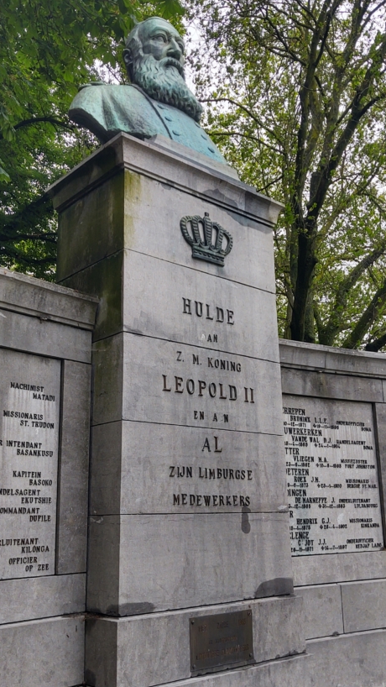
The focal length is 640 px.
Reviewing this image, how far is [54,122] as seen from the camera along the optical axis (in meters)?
14.1

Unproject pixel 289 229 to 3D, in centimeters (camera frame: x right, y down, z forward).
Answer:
(202, -237, 1360)

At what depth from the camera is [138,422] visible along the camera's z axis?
16.1 ft

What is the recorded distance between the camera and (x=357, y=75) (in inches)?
452

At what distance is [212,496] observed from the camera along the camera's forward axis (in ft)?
17.4

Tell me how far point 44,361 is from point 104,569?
1643mm

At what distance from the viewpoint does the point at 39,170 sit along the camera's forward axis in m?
15.0

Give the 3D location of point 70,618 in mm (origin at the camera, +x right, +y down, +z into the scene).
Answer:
(-893, 2010, 4614)

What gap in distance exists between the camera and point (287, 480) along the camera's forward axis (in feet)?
21.9

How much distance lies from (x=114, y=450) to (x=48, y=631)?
1350 millimetres

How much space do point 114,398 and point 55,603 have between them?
156 cm

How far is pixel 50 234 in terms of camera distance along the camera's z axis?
1439cm

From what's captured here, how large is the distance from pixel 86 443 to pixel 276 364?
2116 mm

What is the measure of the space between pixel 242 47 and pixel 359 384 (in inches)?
305

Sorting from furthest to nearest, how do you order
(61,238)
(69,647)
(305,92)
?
1. (305,92)
2. (61,238)
3. (69,647)

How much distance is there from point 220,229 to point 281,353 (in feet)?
5.24

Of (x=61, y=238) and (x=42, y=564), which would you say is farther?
(x=61, y=238)

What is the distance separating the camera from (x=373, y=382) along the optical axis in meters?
7.76

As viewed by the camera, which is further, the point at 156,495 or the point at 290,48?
the point at 290,48

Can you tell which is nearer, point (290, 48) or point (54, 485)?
point (54, 485)

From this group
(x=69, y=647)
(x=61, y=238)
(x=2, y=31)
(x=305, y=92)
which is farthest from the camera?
(x=305, y=92)

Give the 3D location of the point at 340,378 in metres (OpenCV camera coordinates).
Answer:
(1.71, 0.41, 7.49)

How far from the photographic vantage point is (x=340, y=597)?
6618 mm
